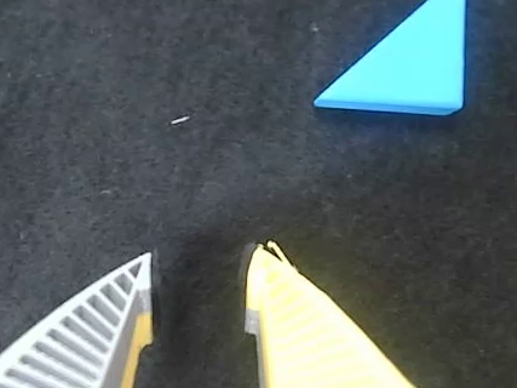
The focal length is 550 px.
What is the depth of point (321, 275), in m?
0.137
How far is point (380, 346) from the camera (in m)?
0.138
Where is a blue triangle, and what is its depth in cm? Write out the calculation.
Pixel: (413, 61)
Edge pixels: (386, 35), (453, 112)
Size in the image = √((453 - 386)² + (112 - 35)²) = 102 px
True size ≈ 2.4 cm
Distance = focal length × true size / size in the image = 550 × 2.4 / 102 = 12.9 cm
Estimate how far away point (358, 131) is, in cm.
13.7
